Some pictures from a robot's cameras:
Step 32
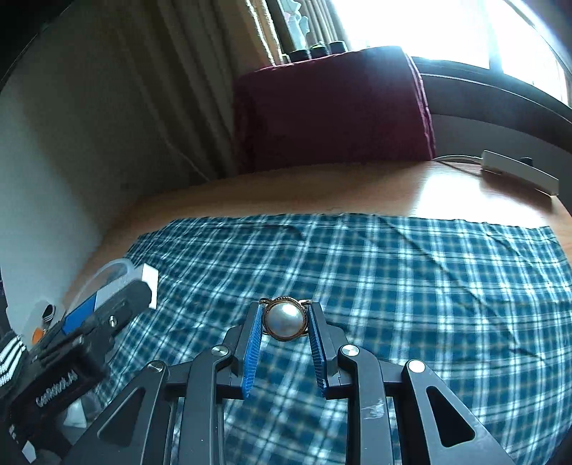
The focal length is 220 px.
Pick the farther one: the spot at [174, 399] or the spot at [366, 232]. the spot at [366, 232]
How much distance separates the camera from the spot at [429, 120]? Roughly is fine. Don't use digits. thirty-one centimetres
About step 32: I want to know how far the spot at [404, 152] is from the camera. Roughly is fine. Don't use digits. thirty-five centimetres
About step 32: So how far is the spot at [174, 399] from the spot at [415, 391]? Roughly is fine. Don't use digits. eight centimetres
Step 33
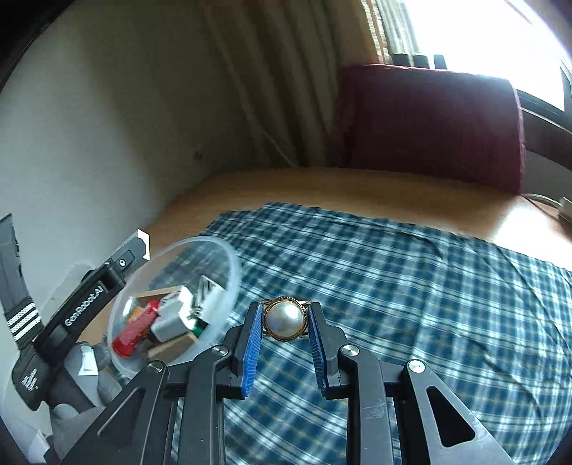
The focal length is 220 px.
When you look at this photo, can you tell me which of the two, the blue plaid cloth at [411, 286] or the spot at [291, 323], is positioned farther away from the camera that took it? the blue plaid cloth at [411, 286]
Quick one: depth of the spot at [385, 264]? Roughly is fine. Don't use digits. twenty-three centimetres
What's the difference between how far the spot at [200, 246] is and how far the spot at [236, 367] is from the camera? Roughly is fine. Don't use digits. twenty-six centimetres
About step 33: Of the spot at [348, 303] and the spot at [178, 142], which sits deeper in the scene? the spot at [178, 142]
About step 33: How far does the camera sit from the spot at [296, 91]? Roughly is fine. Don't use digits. fifty-one centimetres
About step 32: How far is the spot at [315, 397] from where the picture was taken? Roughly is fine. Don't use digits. thirteen centimetres
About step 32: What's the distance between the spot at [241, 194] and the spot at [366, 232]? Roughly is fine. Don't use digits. twenty-six centimetres
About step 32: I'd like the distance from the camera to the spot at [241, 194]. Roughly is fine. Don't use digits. forty-one centimetres
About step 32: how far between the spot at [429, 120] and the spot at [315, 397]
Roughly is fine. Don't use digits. forty-nine centimetres
